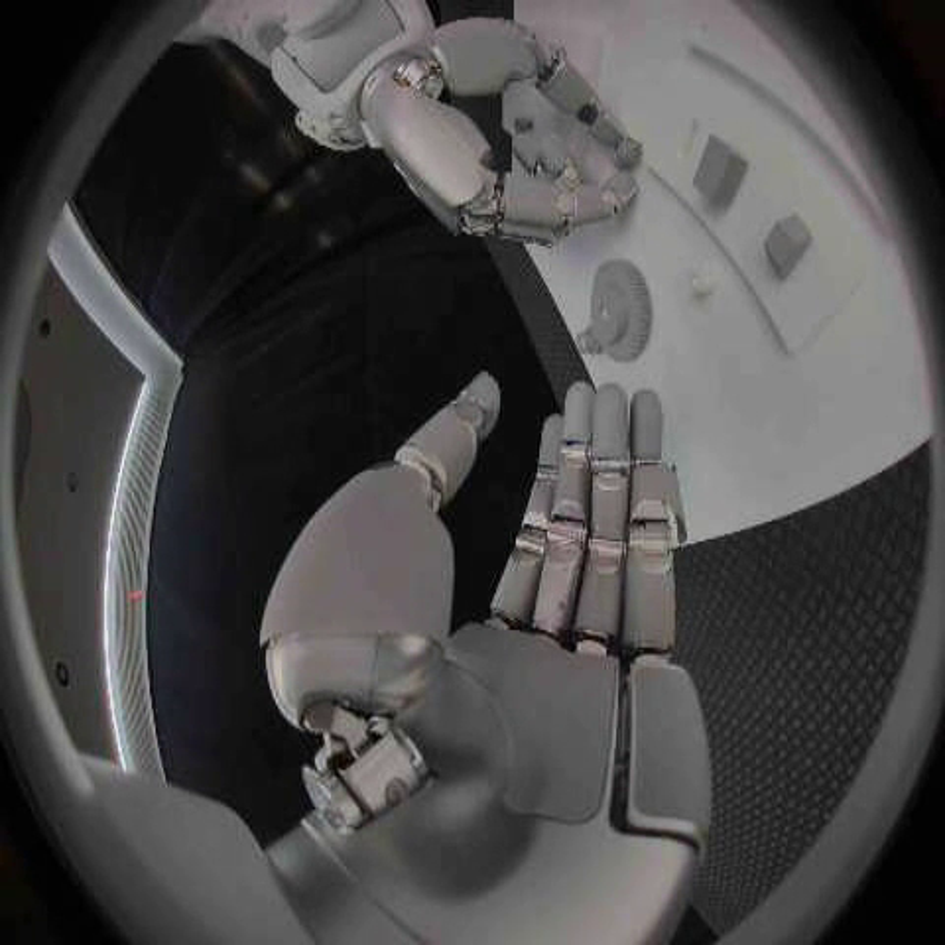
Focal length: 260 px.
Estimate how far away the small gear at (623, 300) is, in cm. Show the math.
True size ≈ 5.8 cm
Opposite edges: (608, 356), (633, 265)
Size in the image = √((633 - 608)² + (356 - 265)²) = 94 px
Depth = focal length × true size / size in the image = 260 × 5.8 / 94 = 16.0 cm
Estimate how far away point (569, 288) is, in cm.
22.4
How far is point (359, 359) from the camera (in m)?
0.730
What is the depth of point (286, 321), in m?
0.832
